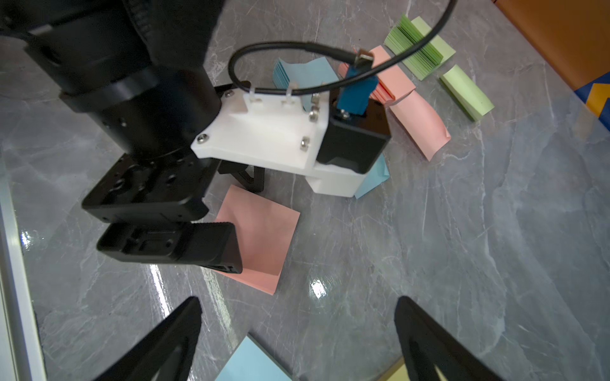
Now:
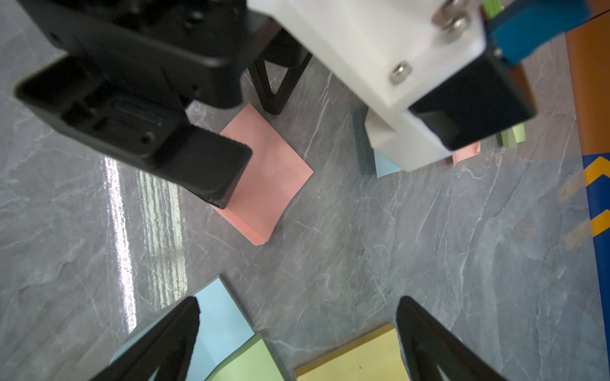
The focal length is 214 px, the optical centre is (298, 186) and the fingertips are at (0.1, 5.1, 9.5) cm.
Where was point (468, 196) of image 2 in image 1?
[461, 177]
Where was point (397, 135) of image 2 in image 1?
[323, 179]
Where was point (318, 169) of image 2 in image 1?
[306, 210]
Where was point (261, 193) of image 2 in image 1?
[267, 249]
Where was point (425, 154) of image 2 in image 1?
[348, 184]
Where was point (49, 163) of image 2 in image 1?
[105, 284]
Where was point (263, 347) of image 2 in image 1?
out of view
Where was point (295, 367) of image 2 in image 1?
out of view
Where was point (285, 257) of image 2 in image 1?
[301, 298]
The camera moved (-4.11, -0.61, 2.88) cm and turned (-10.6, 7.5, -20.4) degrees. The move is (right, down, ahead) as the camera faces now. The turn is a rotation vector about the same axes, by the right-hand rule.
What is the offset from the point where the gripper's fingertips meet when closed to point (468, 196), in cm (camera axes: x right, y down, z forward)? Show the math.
Same point in image 1: (461, 177)
Lens distortion: small
With the camera's turn undone = (461, 177) rotated by (10.6, -7.5, 20.4) degrees = (421, 189)
Disparity in x = 421 - 468 = -47 px
Pixels from centre = 421 - 298 = 123 px
Depth = (focal length * move right - pixels from centre * move ahead) / disparity = (214 * (-4.11) - 123 * 2.88) / (-47) = (-879.54 - 354.24) / (-47) = -1233.78 / (-47) = 26.3 cm
Right of the camera = (x - centre x) * depth / focal length = (468 - 298) * 26.3 / 214 = 20.9 cm
Down from the camera = (y - centre y) * depth / focal length = (196 - 186) * 26.3 / 214 = 1.2 cm
Offset = (right, down, depth) - fingertips = (20.9, 1.2, 26.3) - (0.1, 5.1, 9.5) = (20.8, -3.9, 16.8) cm
Would the fingertips close on that exact spot? no
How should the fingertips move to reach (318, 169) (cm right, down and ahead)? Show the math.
Same point in image 1: (306, 210)
Lens distortion: small
With the camera's turn undone = (306, 210) rotated by (10.6, -7.5, 20.4) degrees = (277, 167)
Disparity in x = 277 - 318 = -41 px
Pixels from centre = 277 - 298 = -21 px
Depth = (focal length * move right - pixels from centre * move ahead) / disparity = (214 * (-4.11) - (-21) * 2.88) / (-41) = (-879.54 - (-60.48)) / (-41) = -819.06 / (-41) = 20.0 cm
Right of the camera = (x - centre x) * depth / focal length = (318 - 298) * 20.0 / 214 = 1.9 cm
Down from the camera = (y - centre y) * depth / focal length = (169 - 186) * 20.0 / 214 = -1.6 cm
Offset = (right, down, depth) - fingertips = (1.9, -1.6, 20.0) - (0.1, 5.1, 9.5) = (1.8, -6.7, 10.5) cm
Would the fingertips close on that exact spot? no
